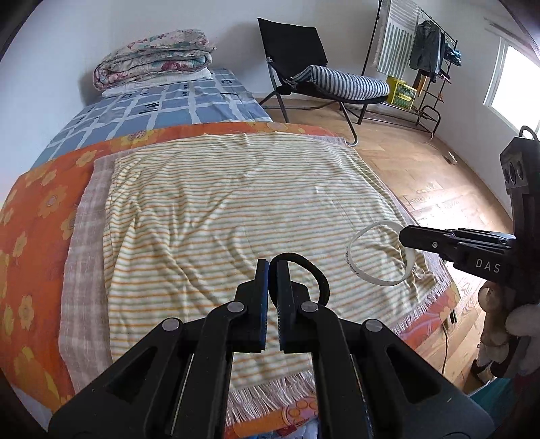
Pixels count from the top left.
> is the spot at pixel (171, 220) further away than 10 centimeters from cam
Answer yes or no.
yes
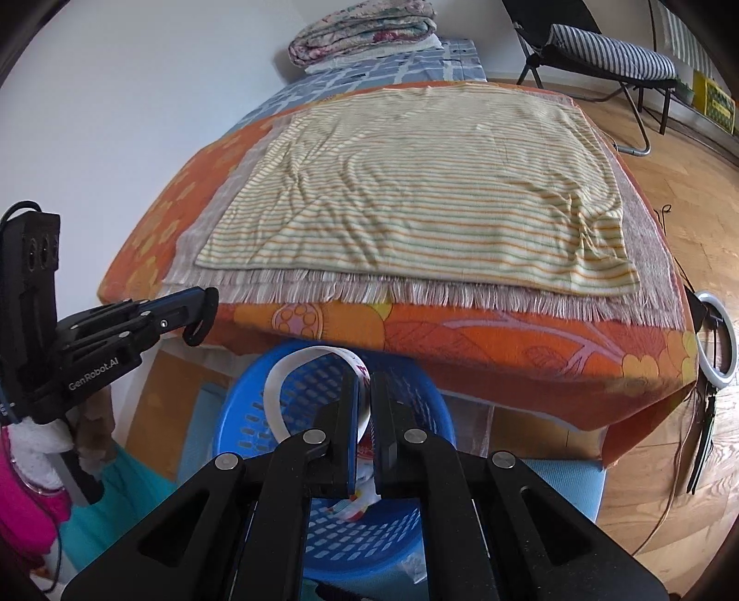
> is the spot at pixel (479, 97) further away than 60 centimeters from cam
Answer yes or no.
no
